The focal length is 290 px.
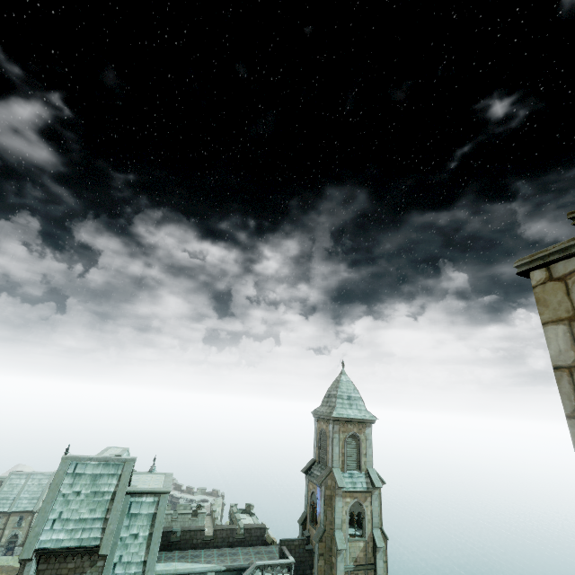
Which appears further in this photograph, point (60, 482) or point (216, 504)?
point (216, 504)

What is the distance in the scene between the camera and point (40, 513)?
2114 cm

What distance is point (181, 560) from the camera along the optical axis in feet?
86.5

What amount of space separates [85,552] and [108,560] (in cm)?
189

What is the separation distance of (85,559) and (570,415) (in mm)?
31466

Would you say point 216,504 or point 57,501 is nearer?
point 57,501

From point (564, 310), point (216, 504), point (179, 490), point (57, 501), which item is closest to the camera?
point (564, 310)

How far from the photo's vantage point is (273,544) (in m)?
30.5

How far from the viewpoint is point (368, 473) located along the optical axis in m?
30.3

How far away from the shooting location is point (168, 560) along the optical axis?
1032 inches

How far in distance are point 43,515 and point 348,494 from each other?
2539 centimetres

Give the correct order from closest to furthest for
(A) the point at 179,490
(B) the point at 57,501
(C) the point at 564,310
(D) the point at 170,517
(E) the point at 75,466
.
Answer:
(C) the point at 564,310
(B) the point at 57,501
(E) the point at 75,466
(D) the point at 170,517
(A) the point at 179,490

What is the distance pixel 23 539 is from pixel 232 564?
6452 cm

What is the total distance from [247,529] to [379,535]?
44.1 feet

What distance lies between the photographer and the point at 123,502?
24062mm

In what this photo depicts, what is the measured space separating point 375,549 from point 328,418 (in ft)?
39.4

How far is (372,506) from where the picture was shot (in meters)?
28.9

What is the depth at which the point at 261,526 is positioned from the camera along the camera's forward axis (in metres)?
30.8

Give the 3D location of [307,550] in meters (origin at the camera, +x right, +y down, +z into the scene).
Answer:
(2.00, 25.98, 28.42)

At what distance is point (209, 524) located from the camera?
56.0 m

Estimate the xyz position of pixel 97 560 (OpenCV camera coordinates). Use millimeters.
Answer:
(-13962, 20036, 21125)

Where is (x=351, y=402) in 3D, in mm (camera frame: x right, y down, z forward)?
(7436, 13260, 33281)

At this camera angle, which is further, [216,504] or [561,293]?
[216,504]
